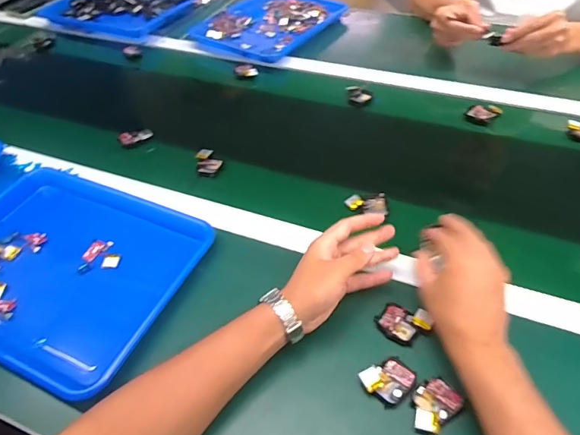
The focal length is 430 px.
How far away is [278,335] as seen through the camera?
0.422 m

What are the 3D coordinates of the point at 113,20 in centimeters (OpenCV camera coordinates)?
(-41.6, -46.5, 101.5)

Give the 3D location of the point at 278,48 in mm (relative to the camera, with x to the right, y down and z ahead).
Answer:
(-24, -352, 892)

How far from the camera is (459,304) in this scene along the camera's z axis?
0.402 meters

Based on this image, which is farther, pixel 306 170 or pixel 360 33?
pixel 306 170

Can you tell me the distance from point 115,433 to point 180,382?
0.063 m

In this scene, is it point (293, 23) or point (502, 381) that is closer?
point (502, 381)

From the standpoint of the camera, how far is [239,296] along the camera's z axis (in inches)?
22.15

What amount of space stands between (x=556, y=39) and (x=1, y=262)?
91.4 centimetres

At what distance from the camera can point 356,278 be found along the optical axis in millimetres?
482

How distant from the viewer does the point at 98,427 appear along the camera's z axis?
354mm

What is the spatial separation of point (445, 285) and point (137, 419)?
0.304 meters

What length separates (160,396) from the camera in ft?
1.246

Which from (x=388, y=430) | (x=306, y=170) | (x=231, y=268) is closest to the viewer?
(x=388, y=430)

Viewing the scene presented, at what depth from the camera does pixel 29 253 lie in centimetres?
56.0

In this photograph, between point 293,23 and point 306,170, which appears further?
point 306,170

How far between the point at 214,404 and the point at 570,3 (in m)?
1.030

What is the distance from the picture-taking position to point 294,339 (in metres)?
0.432

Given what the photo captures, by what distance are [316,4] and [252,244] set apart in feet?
2.329

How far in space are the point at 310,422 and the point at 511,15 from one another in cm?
99.1

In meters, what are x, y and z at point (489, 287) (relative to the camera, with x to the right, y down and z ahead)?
(0.188, 0.066, 0.402)

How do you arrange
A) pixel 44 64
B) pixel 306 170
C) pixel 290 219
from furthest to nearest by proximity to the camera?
pixel 44 64 → pixel 306 170 → pixel 290 219

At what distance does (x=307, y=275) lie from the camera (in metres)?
0.432
